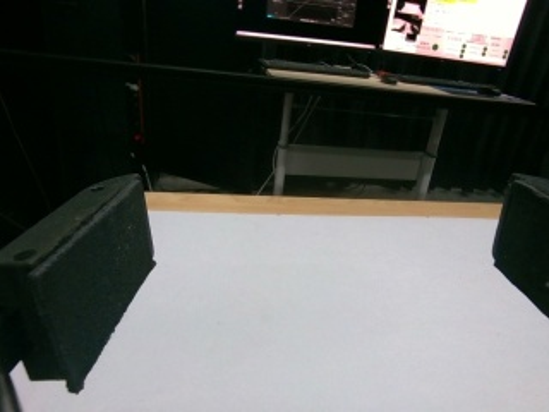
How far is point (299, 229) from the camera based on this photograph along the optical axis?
17.04 inches

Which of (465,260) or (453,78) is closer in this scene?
(465,260)

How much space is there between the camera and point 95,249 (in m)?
0.080

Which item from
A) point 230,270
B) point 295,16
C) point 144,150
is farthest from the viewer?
point 144,150

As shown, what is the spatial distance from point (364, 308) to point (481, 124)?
2.458 metres

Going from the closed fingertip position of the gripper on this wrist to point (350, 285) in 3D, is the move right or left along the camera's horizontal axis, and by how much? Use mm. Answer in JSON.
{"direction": "right", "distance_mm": 54}

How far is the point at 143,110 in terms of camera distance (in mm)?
2013

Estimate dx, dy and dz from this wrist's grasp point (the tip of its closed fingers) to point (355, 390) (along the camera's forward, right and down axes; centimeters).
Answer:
(12.3, 3.6, 11.2)

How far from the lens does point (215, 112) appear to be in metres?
1.958

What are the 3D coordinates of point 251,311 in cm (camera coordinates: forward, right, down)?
(29.4, -1.8, 8.3)

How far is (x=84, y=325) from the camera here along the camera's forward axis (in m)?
0.076

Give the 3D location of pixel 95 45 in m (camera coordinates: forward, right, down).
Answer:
(1.232, -0.582, -0.523)

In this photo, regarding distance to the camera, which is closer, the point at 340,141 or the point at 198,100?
the point at 198,100

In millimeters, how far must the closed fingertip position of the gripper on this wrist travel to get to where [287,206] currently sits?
402

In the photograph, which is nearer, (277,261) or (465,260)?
(277,261)

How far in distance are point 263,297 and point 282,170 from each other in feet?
4.988

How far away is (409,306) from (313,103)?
1956 mm

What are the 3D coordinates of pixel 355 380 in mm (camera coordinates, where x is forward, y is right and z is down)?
(242, 54, 115)

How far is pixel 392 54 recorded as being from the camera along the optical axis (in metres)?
1.611

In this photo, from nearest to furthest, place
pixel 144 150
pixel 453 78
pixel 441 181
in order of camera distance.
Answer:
pixel 453 78
pixel 144 150
pixel 441 181

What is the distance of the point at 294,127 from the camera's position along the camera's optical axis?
222.6cm

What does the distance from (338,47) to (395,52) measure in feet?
0.840

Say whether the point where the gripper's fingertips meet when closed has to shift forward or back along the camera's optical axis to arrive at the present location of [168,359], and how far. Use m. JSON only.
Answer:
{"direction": "forward", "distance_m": 0.133}

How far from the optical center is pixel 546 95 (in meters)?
2.313

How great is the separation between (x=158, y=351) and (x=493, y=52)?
1898mm

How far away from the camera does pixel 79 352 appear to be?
0.074 metres

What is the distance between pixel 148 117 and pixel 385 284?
197.2 centimetres
